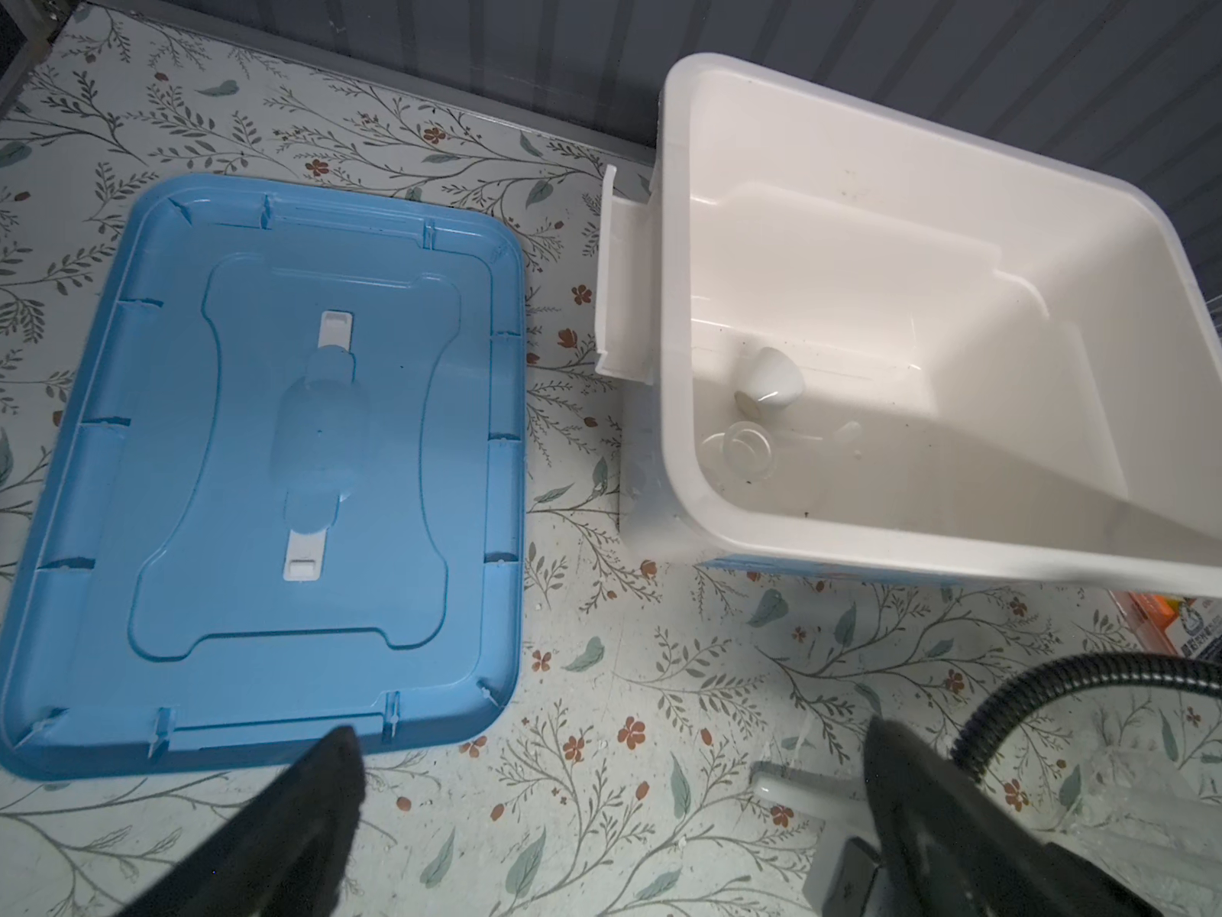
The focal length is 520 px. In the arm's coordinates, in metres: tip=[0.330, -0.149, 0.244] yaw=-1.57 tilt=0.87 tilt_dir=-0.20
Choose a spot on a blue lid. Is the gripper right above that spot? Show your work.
Blue lid: pixel (270, 584)
Going straight down, the gripper lands at: (516, 706)
Offset right in the image ≈ -0.140 m
Offset up in the image ≈ 0.060 m
Image right, in the arm's axes = (cos(yaw), sin(yaw)) = (cos(-1.57), sin(-1.57)) = (0.001, -1.000)
Image up, in the arm's axes = (-sin(yaw), cos(yaw)) = (1.000, 0.001)
Move = offset right · image right + offset up · image up = -0.140 · (0.001, -1.000) + 0.060 · (1.000, 0.001) = (0.060, 0.140) m
Goal = tip + move = (0.330, -0.149) + (0.060, 0.140) = (0.390, -0.009) m
Length of the move = √(0.060² + 0.140²) = 0.152 m
Lined up (within 0.02 m)? 0.152 ≥ 0.02, so no
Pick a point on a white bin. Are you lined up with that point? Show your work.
White bin: pixel (968, 281)
Going straight down, the gripper lands at: (516, 706)
Offset right in the image ≈ 0.300 m
Offset up in the image ≈ 0.265 m
Image right, in the arm's axes = (cos(yaw), sin(yaw)) = (cos(-1.57), sin(-1.57)) = (0.001, -1.000)
Image up, in the arm's axes = (-sin(yaw), cos(yaw)) = (1.000, 0.001)
Move = offset right · image right + offset up · image up = 0.300 · (0.001, -1.000) + 0.265 · (1.000, 0.001) = (0.265, -0.300) m
Goal = tip + move = (0.330, -0.149) + (0.265, -0.300) = (0.595, -0.449) m
Length of the move = √(0.265² + (-0.300)²) = 0.400 m
Lined up (within 0.02 m)? 0.400 ≥ 0.02, so no
